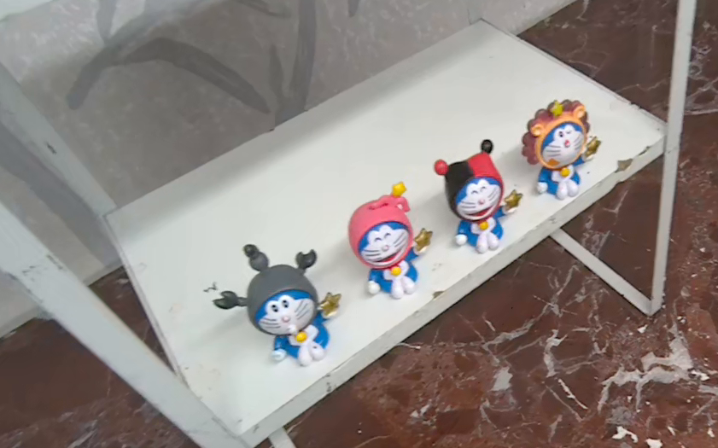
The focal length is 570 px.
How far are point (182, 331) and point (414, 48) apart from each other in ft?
1.735

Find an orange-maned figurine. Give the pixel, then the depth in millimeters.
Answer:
(559,148), 289 millimeters

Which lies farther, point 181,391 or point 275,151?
point 275,151

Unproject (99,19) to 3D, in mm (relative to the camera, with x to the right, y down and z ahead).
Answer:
(-206, -157, 620)

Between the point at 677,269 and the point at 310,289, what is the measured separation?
0.330 meters

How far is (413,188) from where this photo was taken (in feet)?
1.152

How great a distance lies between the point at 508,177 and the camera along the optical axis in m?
0.333

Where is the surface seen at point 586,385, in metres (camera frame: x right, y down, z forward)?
(0.168, 0.112, 0.397)

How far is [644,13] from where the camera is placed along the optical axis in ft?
2.369

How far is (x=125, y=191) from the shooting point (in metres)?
0.687

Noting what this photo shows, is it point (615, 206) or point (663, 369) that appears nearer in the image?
point (663, 369)

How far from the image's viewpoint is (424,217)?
0.331 meters

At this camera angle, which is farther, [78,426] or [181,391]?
[78,426]

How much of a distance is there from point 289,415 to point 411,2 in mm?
573

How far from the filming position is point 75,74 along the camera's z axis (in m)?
0.629

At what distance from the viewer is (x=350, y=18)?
0.715 m

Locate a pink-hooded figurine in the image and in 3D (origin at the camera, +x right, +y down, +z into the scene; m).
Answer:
[386,244], at (0.014, 0.009, 0.276)

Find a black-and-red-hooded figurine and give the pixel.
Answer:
(478, 201)

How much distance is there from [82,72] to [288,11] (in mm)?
193

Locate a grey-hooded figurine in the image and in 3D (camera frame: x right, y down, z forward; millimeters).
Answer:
[286, 306], at (-28, 34, 264)

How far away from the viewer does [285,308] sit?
0.265 metres
